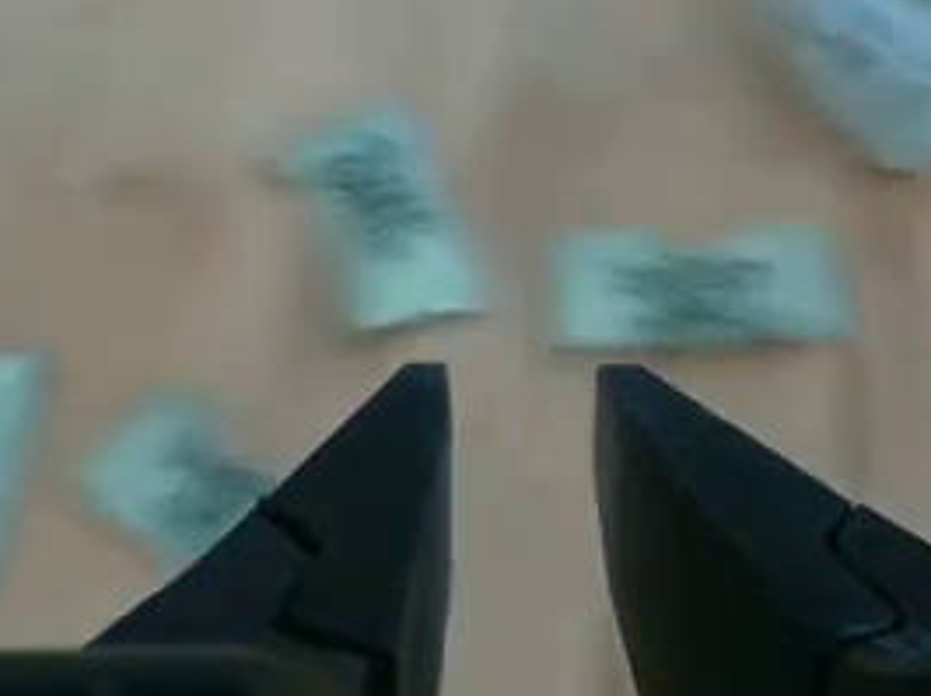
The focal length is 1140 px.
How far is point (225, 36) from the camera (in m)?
0.28
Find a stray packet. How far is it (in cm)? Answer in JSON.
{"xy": [649, 295], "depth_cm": 23.9}
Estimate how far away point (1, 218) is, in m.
0.24
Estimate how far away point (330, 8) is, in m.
0.29
